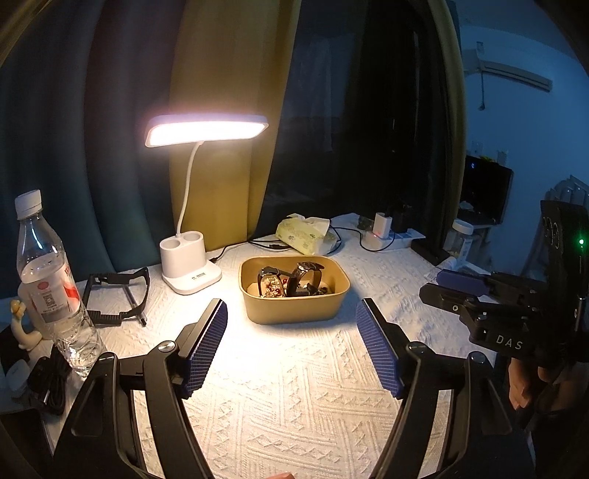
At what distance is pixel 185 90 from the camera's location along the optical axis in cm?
30.5

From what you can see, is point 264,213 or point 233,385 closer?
point 233,385

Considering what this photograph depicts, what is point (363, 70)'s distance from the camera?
931 mm

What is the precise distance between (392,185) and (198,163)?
97.3 centimetres

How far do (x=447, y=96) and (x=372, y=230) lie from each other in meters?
0.84

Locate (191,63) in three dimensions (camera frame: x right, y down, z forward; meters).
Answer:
(-0.179, -0.319, 0.283)

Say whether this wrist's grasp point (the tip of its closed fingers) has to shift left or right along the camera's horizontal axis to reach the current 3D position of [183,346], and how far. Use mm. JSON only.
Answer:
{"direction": "left", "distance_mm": 42}

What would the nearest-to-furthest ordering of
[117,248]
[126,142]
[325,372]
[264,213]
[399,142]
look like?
[325,372]
[126,142]
[117,248]
[264,213]
[399,142]

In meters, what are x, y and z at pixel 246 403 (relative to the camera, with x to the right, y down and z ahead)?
(-0.049, 0.175, 0.196)

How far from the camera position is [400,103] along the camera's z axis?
0.90 meters

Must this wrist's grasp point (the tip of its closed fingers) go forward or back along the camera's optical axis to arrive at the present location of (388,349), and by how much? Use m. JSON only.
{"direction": "back", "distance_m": 0.058}

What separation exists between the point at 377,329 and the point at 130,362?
102 mm

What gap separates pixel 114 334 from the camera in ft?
0.77

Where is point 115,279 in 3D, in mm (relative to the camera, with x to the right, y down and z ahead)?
(-325, 71, 320)

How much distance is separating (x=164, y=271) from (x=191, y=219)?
0.413ft

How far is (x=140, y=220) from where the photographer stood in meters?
0.37

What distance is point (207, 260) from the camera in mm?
443

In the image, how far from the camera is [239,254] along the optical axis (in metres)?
0.50

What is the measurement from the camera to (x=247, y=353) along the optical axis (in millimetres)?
263

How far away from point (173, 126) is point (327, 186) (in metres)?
0.68

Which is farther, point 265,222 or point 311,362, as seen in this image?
point 265,222

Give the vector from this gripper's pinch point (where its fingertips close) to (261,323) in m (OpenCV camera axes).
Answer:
(-0.043, 0.085, 0.184)

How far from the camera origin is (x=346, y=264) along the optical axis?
49.2 centimetres

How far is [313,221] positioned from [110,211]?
43.6cm

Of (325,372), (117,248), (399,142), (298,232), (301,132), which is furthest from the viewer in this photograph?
(399,142)

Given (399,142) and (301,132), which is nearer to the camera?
(301,132)

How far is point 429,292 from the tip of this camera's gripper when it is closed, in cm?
12.3
